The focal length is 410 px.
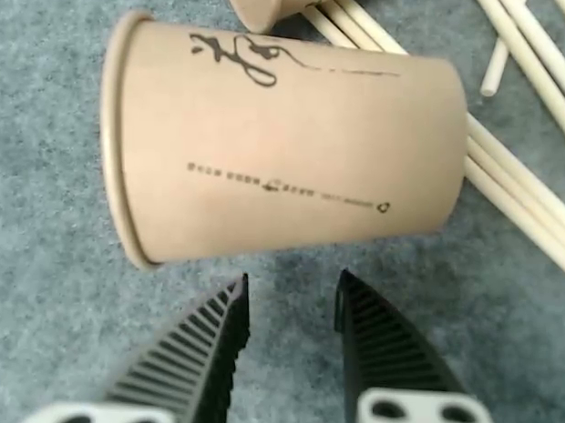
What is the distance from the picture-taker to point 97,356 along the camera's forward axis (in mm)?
145

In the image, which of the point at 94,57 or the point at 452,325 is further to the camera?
the point at 94,57

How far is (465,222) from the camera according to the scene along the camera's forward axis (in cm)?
14.4

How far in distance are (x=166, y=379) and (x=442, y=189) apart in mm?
76

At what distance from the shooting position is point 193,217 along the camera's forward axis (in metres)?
0.095

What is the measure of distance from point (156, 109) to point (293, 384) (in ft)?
0.322

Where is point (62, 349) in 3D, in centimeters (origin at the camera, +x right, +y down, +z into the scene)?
(-7.8, 4.9, 14.7)

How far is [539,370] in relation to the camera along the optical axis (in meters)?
0.131

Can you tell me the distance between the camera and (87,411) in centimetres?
7.0

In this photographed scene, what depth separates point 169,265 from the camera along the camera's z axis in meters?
0.151

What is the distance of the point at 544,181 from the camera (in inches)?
5.67

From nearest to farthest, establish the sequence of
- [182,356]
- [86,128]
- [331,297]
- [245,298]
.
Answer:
[182,356] → [245,298] → [331,297] → [86,128]

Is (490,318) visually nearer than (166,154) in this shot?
No

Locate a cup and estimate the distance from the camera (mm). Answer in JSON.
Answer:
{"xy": [286, 141], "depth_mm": 92}

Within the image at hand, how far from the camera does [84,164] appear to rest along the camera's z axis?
0.163 meters

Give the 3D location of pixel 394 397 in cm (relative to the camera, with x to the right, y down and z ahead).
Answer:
(2.0, 3.3, 7.2)

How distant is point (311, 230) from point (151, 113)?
0.046 meters
